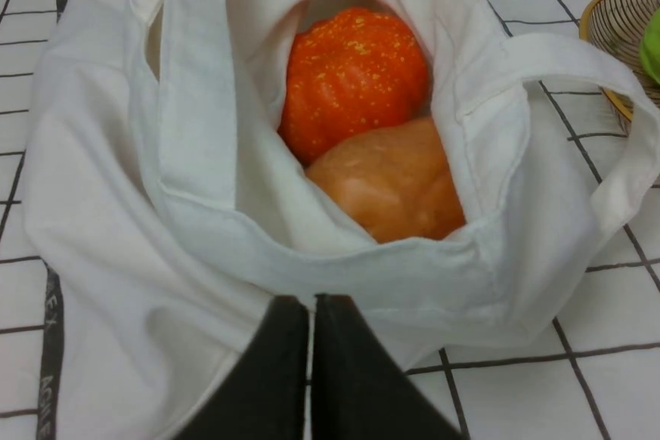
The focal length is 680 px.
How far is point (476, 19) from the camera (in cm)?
25.9
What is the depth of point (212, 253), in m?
0.22
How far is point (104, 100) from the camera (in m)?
0.30
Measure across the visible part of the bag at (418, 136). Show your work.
Real size ~ 22.8 cm
Edge pixels: (24, 201), (647, 99)
Apparent size = sqrt((647 - 24)**2 + (201 - 99)**2) = 631 px
